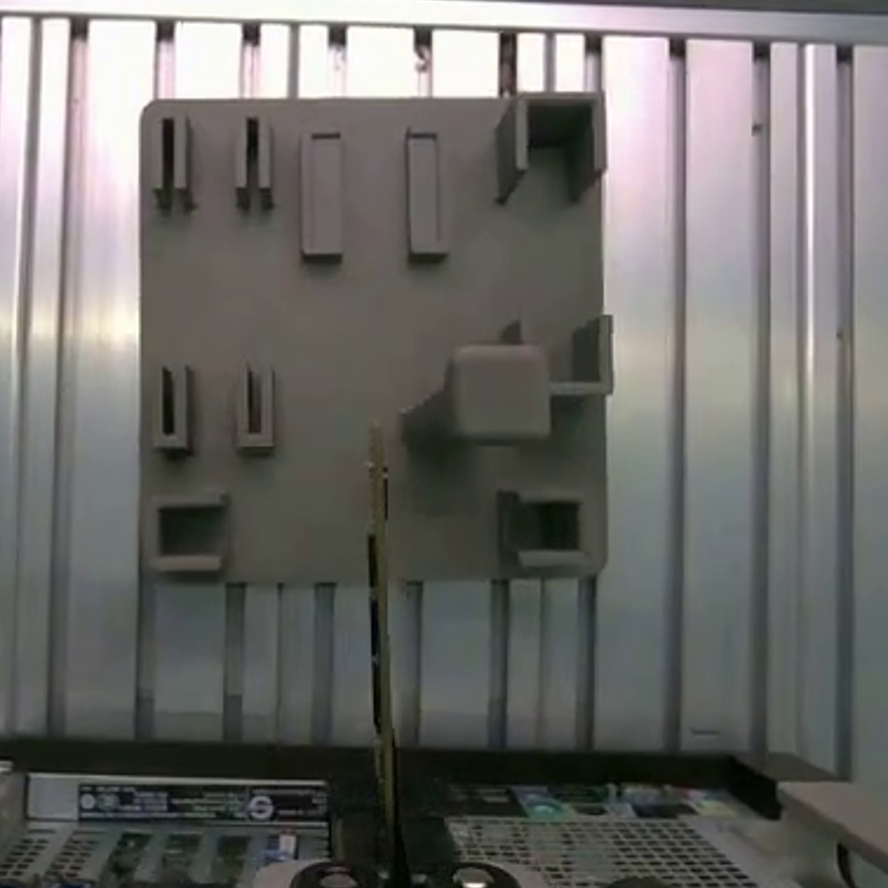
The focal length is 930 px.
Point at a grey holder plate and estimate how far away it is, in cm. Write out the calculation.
Position in the image: (360, 264)
Edges: (141, 344), (611, 335)
Size in pixels = √((611 − 141)² + (344 − 335)²) = 470 px
Real size ≈ 20.2 cm
Distance from the camera = focal length × real size / size in pixels = 930 × 20.2 / 470 = 40.0 cm
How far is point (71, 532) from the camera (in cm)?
41.7
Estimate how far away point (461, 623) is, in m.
0.418
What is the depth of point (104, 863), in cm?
34.7
